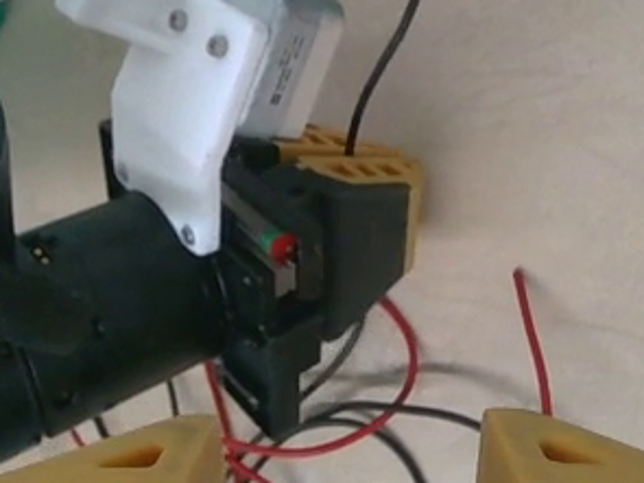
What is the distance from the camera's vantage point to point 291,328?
24.5 cm

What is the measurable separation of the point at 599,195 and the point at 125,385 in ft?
0.542

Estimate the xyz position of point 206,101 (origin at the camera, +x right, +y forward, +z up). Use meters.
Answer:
(-0.029, 0.215, 0.035)

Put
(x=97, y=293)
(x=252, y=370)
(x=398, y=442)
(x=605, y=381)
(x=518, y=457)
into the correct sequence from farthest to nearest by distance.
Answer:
(x=398, y=442)
(x=605, y=381)
(x=252, y=370)
(x=97, y=293)
(x=518, y=457)

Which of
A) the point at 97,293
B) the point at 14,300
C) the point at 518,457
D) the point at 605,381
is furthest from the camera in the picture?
the point at 605,381

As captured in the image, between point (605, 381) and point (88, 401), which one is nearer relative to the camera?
point (88, 401)

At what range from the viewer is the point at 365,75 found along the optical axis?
0.341 m

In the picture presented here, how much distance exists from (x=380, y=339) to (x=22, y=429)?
154 millimetres

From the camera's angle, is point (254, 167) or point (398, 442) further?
point (398, 442)

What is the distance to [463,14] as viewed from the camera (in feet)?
1.034

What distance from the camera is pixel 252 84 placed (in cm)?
21.4

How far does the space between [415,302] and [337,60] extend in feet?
0.337

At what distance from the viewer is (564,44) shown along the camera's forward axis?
29.4 centimetres

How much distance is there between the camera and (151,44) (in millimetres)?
216

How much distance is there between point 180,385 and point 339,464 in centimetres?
9.0

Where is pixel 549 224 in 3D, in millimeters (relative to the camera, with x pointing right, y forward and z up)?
(80, 301, 6)

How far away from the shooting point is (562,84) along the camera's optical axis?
0.296 m

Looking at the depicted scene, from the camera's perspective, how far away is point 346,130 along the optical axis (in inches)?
13.65

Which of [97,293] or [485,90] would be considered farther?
[485,90]

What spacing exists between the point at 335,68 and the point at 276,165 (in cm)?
9.1

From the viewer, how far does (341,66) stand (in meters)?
0.347

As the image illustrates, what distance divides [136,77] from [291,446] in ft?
0.635

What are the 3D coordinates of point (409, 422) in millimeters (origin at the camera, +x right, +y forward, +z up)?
(34, 337, -68)
